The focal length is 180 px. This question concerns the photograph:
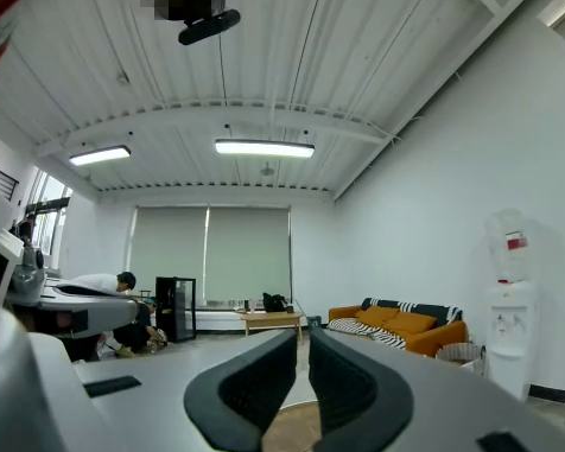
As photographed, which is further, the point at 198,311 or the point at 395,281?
the point at 198,311

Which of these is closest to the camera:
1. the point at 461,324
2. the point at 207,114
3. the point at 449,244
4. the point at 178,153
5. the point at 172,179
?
the point at 461,324

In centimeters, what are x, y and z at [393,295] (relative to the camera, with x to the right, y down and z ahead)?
(136.2, 84.8, 186.1)

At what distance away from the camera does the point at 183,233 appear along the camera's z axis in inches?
134.21

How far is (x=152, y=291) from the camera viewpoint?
3046 mm

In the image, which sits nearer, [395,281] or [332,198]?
[395,281]

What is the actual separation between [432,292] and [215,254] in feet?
11.202

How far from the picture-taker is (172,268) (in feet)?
10.530

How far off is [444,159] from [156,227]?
4.642 m

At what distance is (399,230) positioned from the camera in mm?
1872

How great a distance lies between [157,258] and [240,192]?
82.65 inches

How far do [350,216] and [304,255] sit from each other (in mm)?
1119

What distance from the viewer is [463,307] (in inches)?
38.11

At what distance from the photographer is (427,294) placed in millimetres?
1369

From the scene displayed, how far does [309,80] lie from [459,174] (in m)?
1.619

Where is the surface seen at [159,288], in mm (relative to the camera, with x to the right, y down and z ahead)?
(-1990, 949, 2529)

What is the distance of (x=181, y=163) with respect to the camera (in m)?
2.748

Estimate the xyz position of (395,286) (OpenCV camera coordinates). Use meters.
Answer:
(1.368, 0.717, 1.844)

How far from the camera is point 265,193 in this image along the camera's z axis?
3.552 m

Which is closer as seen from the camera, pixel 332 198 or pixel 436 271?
pixel 436 271

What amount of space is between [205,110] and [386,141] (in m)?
2.085

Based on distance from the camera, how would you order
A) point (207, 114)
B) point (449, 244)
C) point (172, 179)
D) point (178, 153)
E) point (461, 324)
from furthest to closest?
point (172, 179) → point (178, 153) → point (207, 114) → point (449, 244) → point (461, 324)

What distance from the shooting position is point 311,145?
1.961 metres
